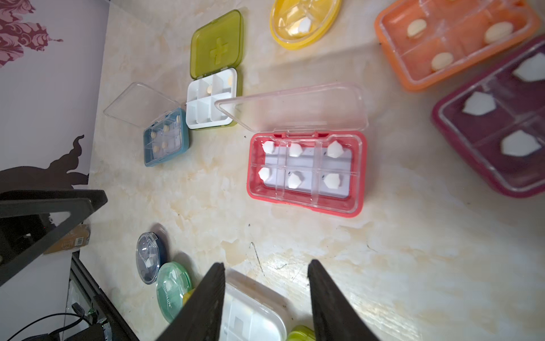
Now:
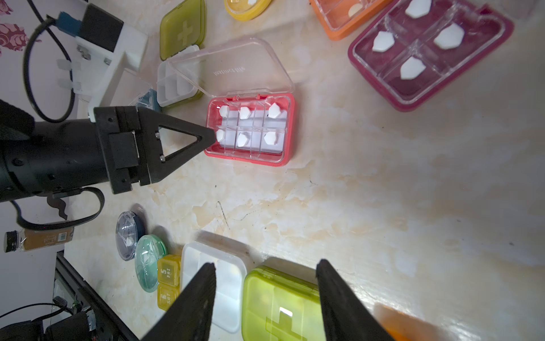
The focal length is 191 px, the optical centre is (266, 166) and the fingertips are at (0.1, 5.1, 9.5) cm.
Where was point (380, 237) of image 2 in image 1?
[458, 330]
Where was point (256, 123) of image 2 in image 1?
[310, 162]
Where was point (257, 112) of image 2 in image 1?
[312, 150]
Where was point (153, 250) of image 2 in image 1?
[177, 279]
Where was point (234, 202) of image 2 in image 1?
[270, 247]
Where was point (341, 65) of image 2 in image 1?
[415, 120]
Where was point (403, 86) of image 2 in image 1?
[505, 163]
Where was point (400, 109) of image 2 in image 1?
[499, 191]
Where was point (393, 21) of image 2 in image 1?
[495, 81]
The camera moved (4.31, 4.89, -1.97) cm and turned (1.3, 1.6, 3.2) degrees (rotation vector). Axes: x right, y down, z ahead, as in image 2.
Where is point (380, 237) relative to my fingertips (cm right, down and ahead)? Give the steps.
In image 1: (458, 330)
Lens distortion: small
Without the rotation = (458, 330) rotated by (-1.3, -1.6, -3.2) degrees = (460, 322)
Disparity in y = 322 - 237 = 85 px
Pixels from centre = 322 - 166 = 156 px
Depth = (focal length × move down - pixels from centre × move ahead) / disparity = (191 × 4.89 - 156 × (-1.97)) / 85 = (933.99 - (-307.32)) / 85 = 1241.31 / 85 = 14.6 cm
Right of the camera ≈ 8.7 cm
Down from the camera ≈ 5.1 cm
From the fingertips = (right, down, depth) - fingertips = (8.7, 5.1, 14.6) - (0.1, 5.1, 9.5) = (8.6, 0.0, 5.1) cm
Would closing now pinch that exact spot? no
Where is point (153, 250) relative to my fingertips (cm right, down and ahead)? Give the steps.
In image 1: (177, 279)
Lens distortion: small
Without the rotation = (177, 279) rotated by (-1.3, -1.6, -3.2) degrees = (176, 292)
Disparity in y = 292 - 250 = 42 px
Pixels from centre = 292 - 166 = 126 px
Depth = (focal length × move down - pixels from centre × move ahead) / disparity = (191 × 4.89 - 126 × (-1.97)) / 42 = (933.99 - (-248.22)) / 42 = 1182.21 / 42 = 28.1 cm
Right of the camera ≈ -16.7 cm
Down from the camera ≈ 11.6 cm
From the fingertips = (right, down, depth) - fingertips = (-16.7, 11.6, 28.1) - (0.1, 5.1, 9.5) = (-16.8, 6.5, 18.6) cm
Would closing now pinch that exact spot? no
